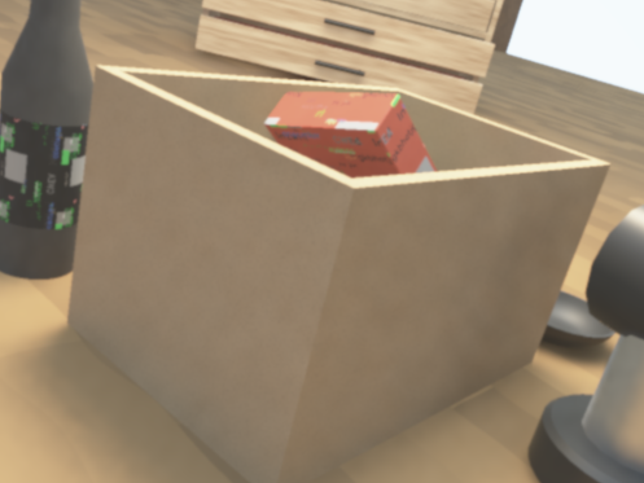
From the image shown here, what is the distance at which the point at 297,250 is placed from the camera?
33.1 centimetres

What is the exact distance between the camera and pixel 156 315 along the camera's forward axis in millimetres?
409

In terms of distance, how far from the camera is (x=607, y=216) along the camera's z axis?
114.4 centimetres

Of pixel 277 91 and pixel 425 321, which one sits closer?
pixel 425 321

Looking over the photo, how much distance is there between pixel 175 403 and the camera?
40.7 cm

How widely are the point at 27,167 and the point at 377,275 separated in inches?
10.80

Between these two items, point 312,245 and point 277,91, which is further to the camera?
point 277,91

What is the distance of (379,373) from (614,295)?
139mm

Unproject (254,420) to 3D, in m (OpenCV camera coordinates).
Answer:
(-0.034, 0.091, 0.364)

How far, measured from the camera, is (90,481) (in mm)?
347

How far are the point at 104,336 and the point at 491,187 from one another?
251 millimetres

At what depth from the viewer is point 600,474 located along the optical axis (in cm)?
39.4

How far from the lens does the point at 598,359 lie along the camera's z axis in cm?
62.2

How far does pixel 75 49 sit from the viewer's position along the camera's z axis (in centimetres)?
48.3

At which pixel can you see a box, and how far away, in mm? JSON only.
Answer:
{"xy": [350, 132], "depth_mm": 396}

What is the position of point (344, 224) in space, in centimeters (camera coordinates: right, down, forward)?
(0.9, -0.7, 31.1)

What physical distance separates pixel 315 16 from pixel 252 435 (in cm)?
143.8

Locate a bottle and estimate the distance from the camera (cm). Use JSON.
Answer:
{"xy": [43, 131], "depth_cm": 48.2}
